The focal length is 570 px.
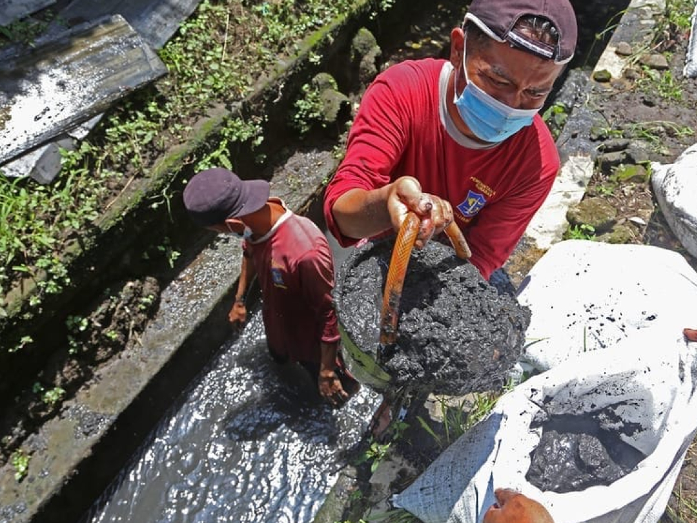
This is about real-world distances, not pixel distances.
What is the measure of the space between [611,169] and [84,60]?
3.45m

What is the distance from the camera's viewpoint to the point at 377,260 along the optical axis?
1.81 m

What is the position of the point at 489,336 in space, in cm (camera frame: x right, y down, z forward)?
(42, 22, 171)

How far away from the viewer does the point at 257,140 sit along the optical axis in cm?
381

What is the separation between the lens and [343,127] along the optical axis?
4.30 m

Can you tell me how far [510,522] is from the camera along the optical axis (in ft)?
5.47

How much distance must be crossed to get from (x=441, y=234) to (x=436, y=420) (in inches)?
46.3

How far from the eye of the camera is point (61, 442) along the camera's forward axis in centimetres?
295

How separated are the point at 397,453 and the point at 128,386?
1.49m

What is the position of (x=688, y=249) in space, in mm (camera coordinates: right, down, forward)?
(1993, -67, 3265)

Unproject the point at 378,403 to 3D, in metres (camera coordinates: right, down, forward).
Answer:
(0.17, 0.83, 3.34)

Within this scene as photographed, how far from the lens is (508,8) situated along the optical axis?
1533 mm

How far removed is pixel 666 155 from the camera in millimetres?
3928

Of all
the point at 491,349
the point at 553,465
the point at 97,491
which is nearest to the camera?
the point at 491,349

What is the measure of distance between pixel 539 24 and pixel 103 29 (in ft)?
9.95

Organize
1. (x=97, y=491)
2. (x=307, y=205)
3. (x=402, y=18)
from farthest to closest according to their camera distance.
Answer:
(x=402, y=18), (x=307, y=205), (x=97, y=491)

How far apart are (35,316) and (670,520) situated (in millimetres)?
3083

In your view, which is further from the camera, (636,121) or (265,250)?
(636,121)

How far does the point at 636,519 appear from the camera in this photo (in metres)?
1.90

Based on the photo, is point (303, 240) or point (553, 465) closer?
point (553, 465)

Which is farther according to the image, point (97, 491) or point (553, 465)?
point (97, 491)

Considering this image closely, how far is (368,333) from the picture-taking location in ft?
5.61

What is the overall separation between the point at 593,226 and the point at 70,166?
3.04m
